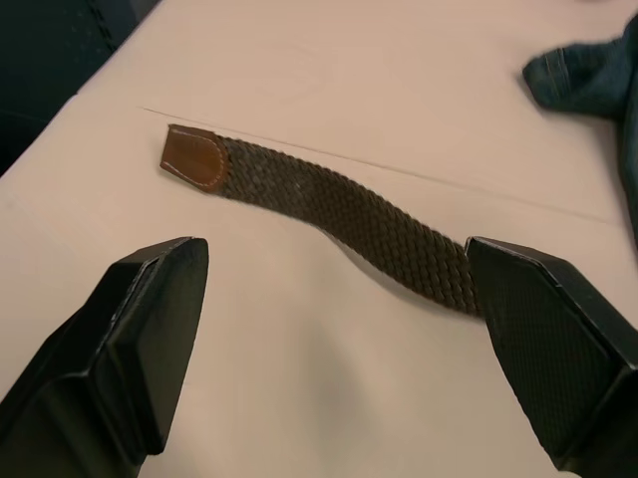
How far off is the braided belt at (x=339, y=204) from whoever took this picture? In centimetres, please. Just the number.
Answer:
21.1
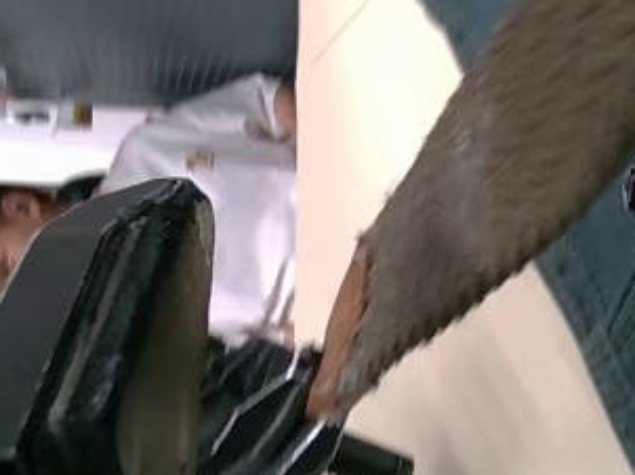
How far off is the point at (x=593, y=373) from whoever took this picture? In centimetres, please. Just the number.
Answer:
24.8
